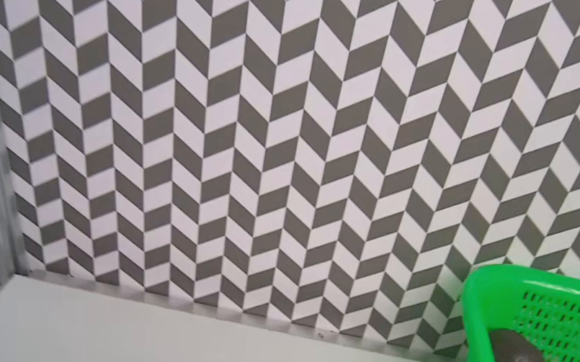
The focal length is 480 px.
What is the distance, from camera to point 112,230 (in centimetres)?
47.3

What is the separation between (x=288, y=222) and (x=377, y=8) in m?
0.182

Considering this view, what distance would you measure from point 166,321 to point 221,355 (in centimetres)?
6.4

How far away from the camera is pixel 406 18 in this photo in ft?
1.234

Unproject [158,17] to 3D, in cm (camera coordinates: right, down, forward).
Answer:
(-10.1, -11.3, 38.7)

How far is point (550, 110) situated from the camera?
0.395 meters

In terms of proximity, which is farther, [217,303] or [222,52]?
[217,303]

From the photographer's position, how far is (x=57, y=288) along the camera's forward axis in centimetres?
44.8

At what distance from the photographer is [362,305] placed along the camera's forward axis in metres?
0.485

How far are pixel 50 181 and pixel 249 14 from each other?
0.241 meters

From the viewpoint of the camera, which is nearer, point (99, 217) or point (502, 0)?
point (502, 0)

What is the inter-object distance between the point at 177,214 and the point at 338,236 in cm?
15.4

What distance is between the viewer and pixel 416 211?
43.9cm

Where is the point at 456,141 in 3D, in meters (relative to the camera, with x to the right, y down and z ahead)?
(0.134, -0.026, 0.411)

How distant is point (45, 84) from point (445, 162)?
342mm

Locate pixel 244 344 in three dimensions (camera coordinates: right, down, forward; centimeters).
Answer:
(-4.2, 14.5, 43.3)

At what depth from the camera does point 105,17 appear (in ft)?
1.279

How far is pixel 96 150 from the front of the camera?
1.439 feet

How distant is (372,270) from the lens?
46.7 cm

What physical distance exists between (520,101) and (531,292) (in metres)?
0.156
